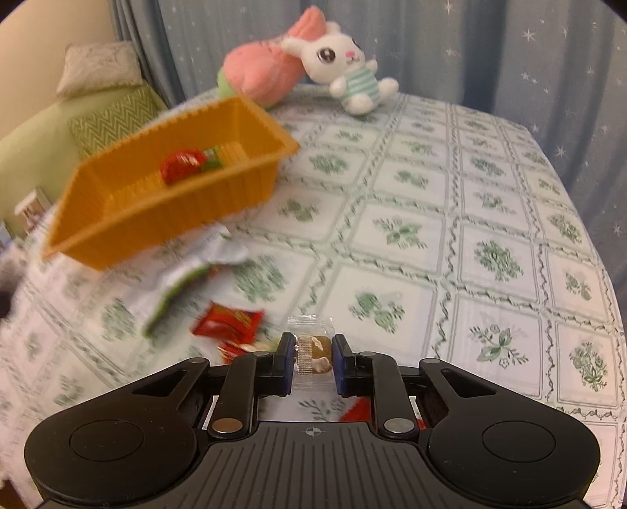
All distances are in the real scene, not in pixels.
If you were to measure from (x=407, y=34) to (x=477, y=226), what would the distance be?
56.8 cm

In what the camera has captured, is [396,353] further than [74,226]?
No

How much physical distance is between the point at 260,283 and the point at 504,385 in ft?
0.670

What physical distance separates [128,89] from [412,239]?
1405mm

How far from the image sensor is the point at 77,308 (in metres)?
0.225

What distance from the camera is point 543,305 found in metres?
0.198

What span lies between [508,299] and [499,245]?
0.063 m

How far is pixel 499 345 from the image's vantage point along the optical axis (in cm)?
18.3

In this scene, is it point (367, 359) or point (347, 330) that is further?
point (347, 330)

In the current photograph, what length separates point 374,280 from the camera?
229 mm

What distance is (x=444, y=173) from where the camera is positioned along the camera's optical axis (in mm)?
318

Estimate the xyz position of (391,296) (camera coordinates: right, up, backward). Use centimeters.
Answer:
(6.0, -2.0, -21.8)

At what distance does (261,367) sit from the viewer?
0.305 feet

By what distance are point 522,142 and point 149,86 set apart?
1455 millimetres

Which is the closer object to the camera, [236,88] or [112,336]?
[112,336]

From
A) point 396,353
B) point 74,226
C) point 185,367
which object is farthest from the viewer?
point 74,226

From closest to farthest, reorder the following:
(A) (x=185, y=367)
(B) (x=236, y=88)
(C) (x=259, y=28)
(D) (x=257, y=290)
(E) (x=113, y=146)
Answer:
(A) (x=185, y=367) → (D) (x=257, y=290) → (E) (x=113, y=146) → (B) (x=236, y=88) → (C) (x=259, y=28)

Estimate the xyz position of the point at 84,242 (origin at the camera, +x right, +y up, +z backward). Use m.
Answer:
(-0.209, 0.026, -0.208)

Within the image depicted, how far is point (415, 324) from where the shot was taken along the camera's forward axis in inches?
7.94

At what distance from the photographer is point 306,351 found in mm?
131

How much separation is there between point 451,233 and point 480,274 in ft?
0.170

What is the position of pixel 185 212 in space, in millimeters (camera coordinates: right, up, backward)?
(-119, 55, -252)

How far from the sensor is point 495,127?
42.9cm
